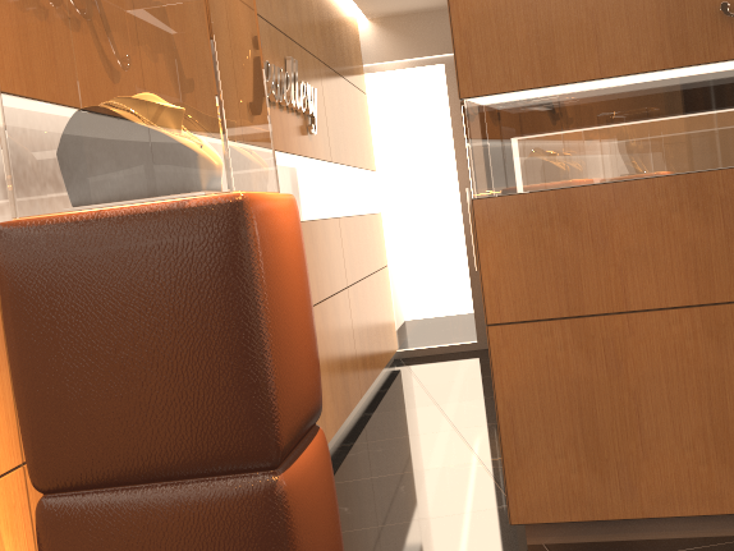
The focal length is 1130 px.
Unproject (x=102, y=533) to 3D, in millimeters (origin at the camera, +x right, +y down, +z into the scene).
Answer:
(-460, 452, 2022)

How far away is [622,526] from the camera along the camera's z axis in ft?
14.9

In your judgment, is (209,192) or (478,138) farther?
(478,138)

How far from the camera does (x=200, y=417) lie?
1984mm

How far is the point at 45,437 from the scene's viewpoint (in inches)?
79.7

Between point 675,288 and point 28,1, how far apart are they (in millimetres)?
2982

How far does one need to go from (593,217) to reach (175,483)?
109 inches

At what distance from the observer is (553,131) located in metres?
4.44

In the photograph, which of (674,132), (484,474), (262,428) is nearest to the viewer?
(262,428)

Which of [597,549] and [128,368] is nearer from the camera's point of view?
[128,368]

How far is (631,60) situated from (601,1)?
0.26m

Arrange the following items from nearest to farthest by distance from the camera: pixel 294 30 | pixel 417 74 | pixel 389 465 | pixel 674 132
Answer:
pixel 674 132 → pixel 389 465 → pixel 294 30 → pixel 417 74

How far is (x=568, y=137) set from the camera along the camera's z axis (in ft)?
14.5

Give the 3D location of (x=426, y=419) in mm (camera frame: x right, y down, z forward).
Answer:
(410, 990, 7758)

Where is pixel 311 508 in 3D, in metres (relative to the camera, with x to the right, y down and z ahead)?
(-0.10, 0.43, 2.11)

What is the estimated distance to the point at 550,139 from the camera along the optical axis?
444 cm

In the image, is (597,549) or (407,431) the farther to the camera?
(407,431)

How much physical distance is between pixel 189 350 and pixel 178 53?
0.51 metres

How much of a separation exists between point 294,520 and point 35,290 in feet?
1.97

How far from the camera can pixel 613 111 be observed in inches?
172

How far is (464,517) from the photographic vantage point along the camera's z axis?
5.22 meters

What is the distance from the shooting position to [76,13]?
2000 mm

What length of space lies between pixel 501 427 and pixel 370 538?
908 mm
